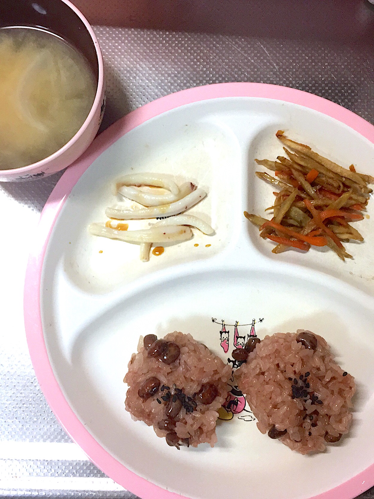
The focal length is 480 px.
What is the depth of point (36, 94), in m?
0.217
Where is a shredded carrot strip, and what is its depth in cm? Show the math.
Position in the image: (297, 234)
Edges: (264, 223), (326, 244)
Apparent span = √((326 − 264)² + (244 − 223)²) = 65 px
True span ≈ 3.2 cm
Distance from the camera = focal length × true span / apparent span = 480 × 3.2 / 65 = 23.6 cm
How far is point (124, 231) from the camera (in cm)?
24.6
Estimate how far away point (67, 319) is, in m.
0.241
